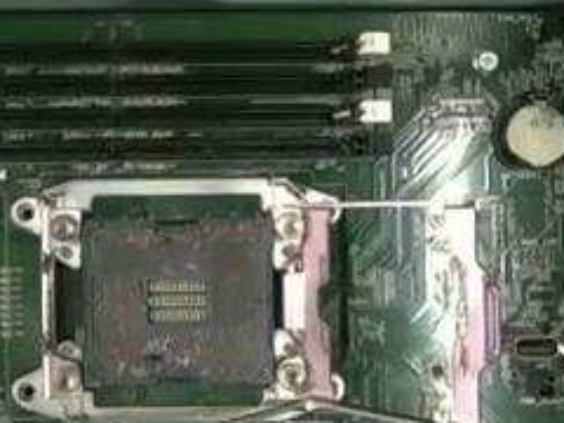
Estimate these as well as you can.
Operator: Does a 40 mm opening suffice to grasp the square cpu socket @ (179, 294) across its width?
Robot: no
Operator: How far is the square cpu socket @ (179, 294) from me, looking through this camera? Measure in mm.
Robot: 290
